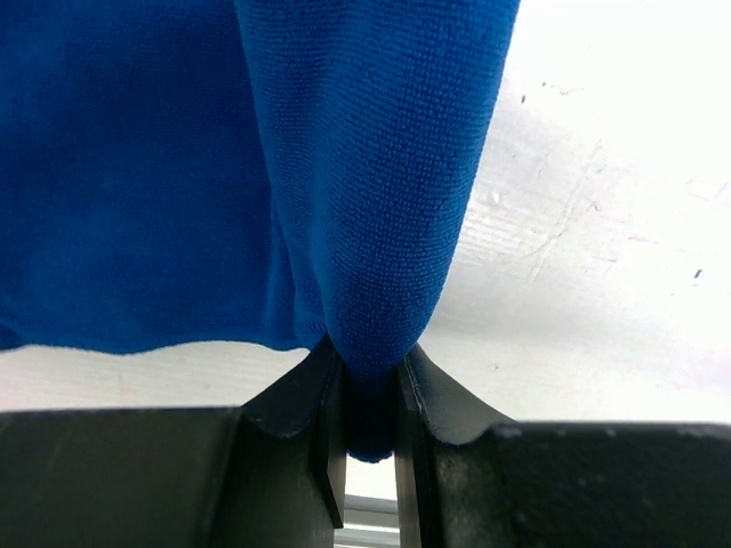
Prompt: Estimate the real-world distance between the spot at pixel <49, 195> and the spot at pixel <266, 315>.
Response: 8 centimeters

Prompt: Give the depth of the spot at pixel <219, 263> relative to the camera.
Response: 16 centimeters

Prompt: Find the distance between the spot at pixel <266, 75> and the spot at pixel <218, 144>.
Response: 5 centimeters

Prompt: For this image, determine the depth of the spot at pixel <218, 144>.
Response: 14 centimeters

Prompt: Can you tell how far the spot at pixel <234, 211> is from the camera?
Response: 15 centimeters

